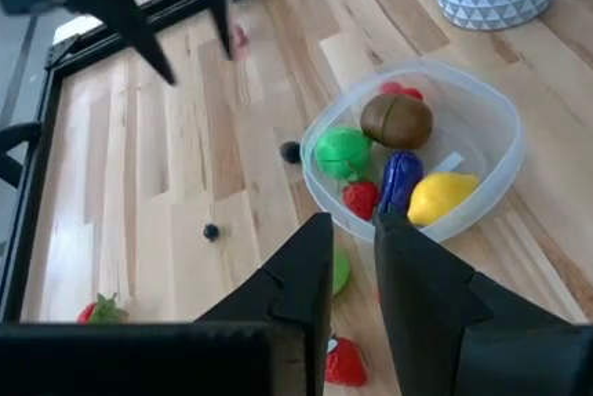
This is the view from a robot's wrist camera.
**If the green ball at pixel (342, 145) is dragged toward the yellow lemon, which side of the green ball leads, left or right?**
right

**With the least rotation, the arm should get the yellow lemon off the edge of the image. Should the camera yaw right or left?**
left

